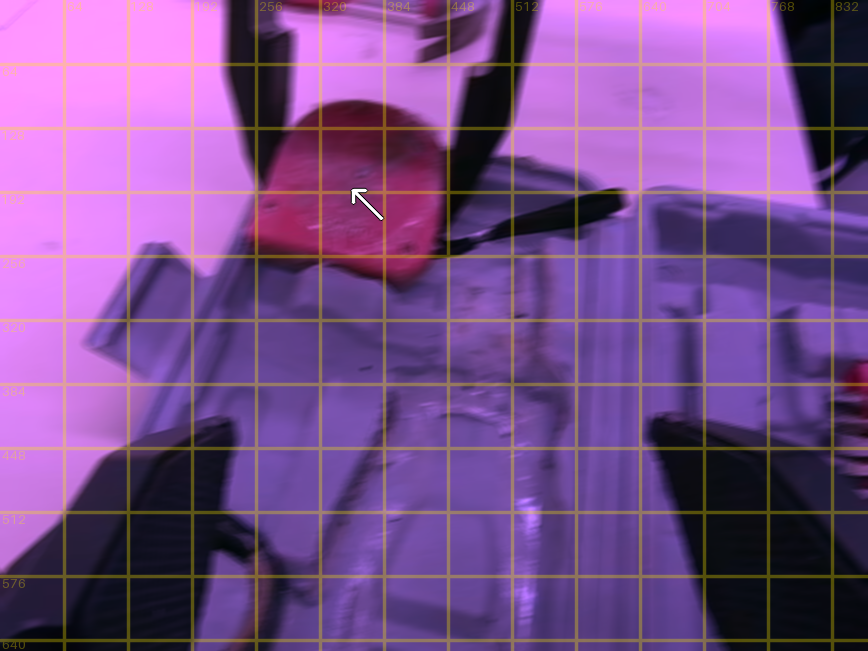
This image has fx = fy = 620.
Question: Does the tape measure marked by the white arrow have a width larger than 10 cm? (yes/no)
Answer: No.

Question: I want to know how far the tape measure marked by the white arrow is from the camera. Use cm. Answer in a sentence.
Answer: The range from the camera to the tape measure marked by the white arrow is 19.8 cm.

